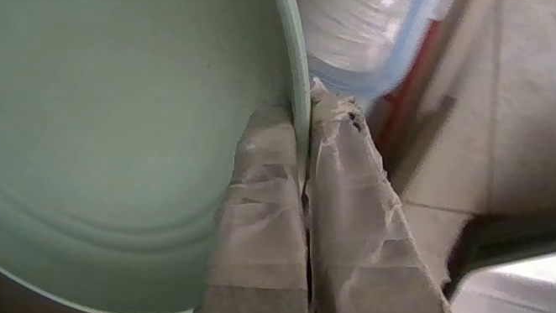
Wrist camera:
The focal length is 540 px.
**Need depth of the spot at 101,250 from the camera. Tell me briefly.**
Approximately 0.202 m.

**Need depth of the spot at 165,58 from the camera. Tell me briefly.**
Approximately 0.161 m.

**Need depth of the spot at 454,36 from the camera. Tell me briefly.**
Approximately 0.546 m.

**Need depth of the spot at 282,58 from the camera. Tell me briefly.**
Approximately 0.134 m.

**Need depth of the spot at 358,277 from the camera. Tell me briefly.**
Approximately 0.082 m.

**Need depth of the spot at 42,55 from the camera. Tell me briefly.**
Approximately 0.182 m.

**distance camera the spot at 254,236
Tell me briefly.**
0.091 m, roughly.

